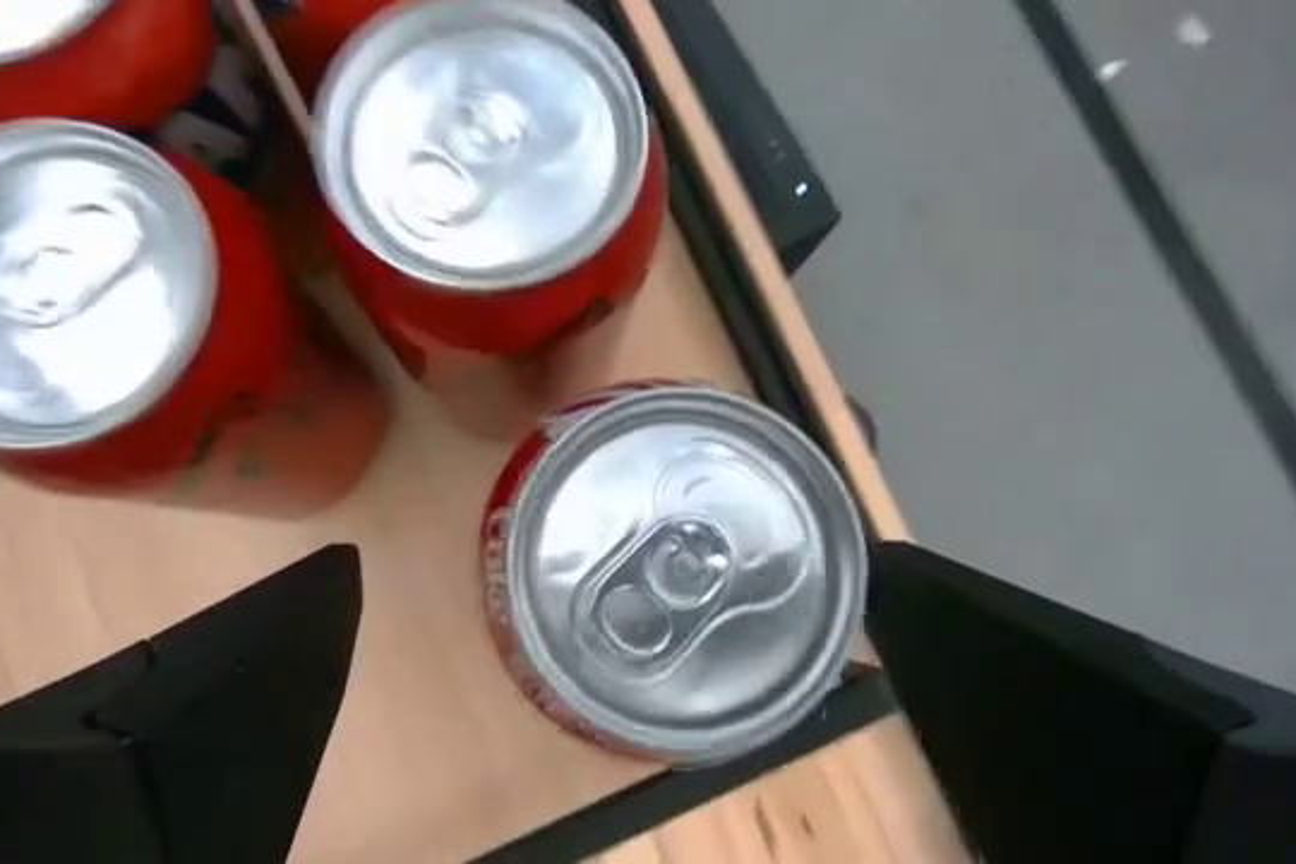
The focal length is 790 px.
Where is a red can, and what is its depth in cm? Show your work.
Pixel: (90, 334)
Edge pixels: (35, 481), (230, 187)
Span in the image = √((230 − 35)² + (481 − 187)²) = 353 px
Physical span ≈ 5.9 cm
Distance = focal length × physical span / span in the image = 790 × 5.9 / 353 = 13.2 cm
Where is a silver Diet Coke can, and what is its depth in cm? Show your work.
Pixel: (678, 543)
Edge pixels: (635, 755), (708, 390)
Span in the image = √((708 − 635)² + (755 − 390)²) = 372 px
Physical span ≈ 5.7 cm
Distance = focal length × physical span / span in the image = 790 × 5.7 / 372 = 12.1 cm
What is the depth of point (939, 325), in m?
1.26
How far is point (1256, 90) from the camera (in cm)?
133.4
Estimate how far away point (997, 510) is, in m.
1.21
